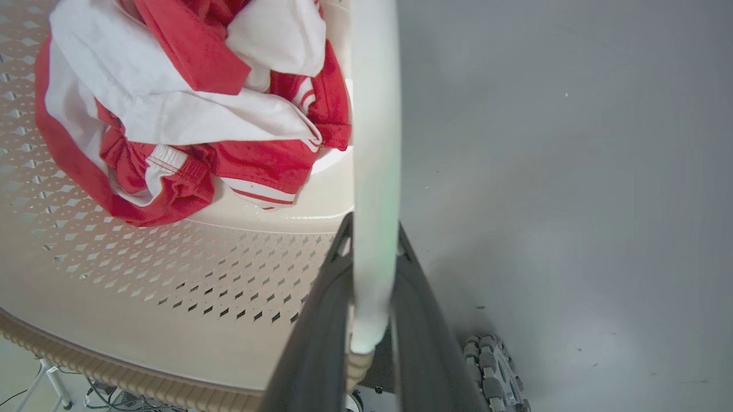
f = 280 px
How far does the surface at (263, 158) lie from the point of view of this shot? 22.7 centimeters
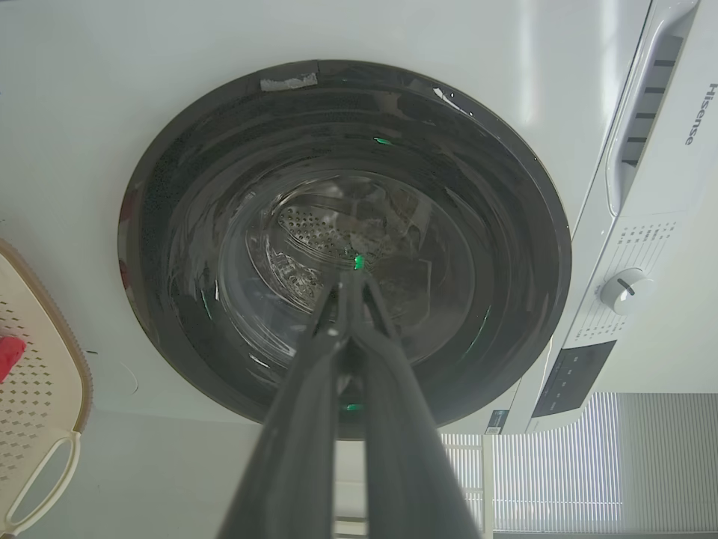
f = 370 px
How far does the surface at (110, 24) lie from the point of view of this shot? 31.5 centimeters
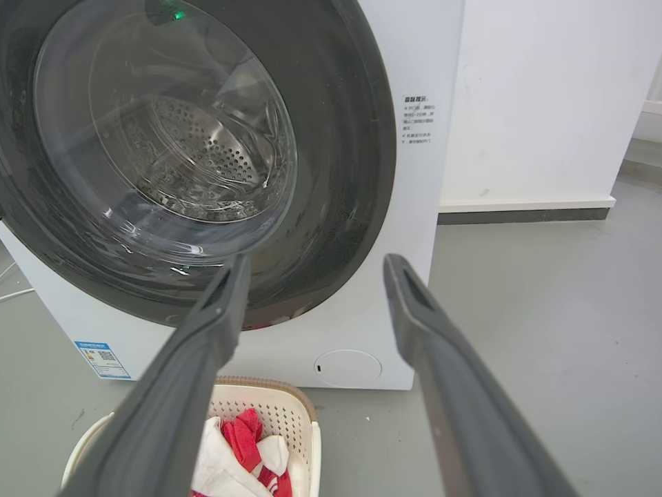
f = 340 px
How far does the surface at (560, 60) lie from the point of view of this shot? 84.7 centimeters
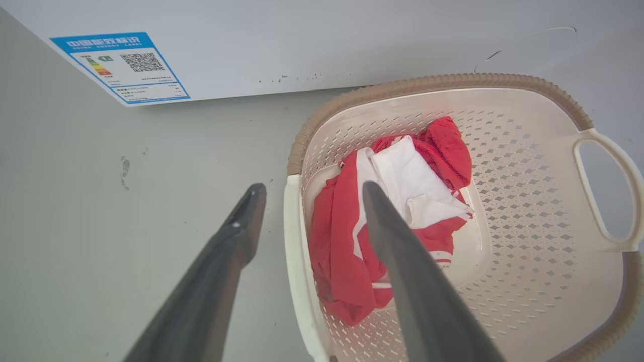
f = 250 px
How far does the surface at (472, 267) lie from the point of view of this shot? 35.9 centimeters
